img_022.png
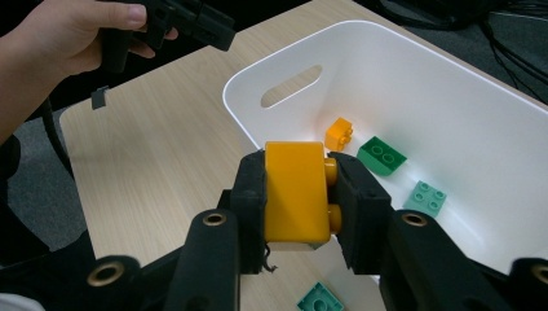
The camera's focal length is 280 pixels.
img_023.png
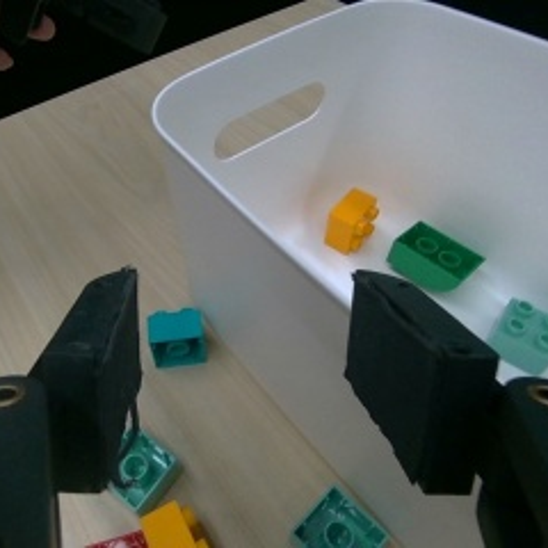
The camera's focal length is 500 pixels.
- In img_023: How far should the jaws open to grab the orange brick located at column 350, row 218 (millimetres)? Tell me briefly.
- For the orange brick located at column 350, row 218, the width is 34 millimetres.
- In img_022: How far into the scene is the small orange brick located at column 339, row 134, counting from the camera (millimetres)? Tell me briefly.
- The small orange brick located at column 339, row 134 sits 344 millimetres from the camera.
